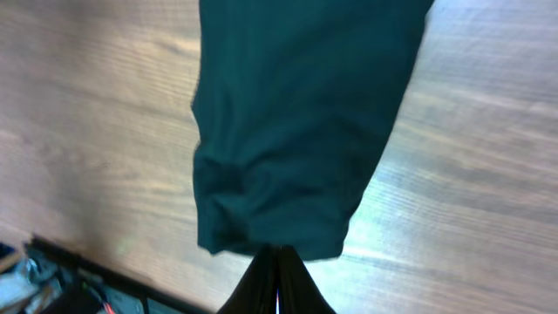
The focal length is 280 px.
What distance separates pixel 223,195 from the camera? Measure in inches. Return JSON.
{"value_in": 11.2}

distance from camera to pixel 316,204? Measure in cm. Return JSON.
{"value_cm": 25.9}

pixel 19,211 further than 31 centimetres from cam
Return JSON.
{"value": true}

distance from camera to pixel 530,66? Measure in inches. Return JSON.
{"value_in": 7.1}

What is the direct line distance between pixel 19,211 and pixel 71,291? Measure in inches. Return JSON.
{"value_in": 6.9}

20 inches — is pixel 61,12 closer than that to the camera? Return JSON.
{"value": true}

